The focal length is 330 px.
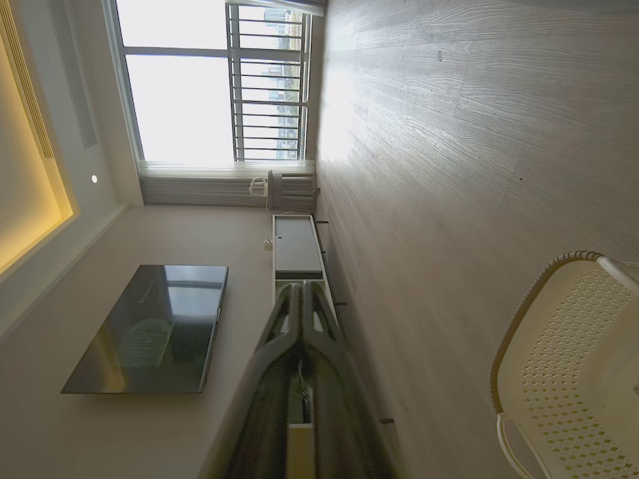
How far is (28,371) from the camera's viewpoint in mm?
1781

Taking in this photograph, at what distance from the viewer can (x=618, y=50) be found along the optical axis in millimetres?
472

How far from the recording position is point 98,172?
3360mm

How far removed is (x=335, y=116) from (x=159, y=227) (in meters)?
2.032

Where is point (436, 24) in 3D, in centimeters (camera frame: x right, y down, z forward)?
(34.7, -64.0, 98.8)

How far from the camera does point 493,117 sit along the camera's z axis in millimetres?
750

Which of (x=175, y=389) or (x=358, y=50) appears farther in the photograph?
(x=358, y=50)

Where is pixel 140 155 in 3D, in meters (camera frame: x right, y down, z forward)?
(-2.087, -0.979, 3.688)

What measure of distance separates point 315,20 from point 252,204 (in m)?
1.922

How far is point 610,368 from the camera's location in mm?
473

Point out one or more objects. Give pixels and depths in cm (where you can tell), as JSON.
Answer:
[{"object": "dark television", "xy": [154, 332], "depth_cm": 194.9}, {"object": "low cabinet", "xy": [295, 247], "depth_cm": 233.5}, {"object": "barred window", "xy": [220, 87]}]

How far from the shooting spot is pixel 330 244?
9.200 ft

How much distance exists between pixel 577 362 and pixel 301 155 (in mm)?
3450

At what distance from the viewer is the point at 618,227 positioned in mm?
485

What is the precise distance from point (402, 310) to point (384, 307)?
0.646ft

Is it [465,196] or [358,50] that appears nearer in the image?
[465,196]

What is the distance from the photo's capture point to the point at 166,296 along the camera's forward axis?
2.246m
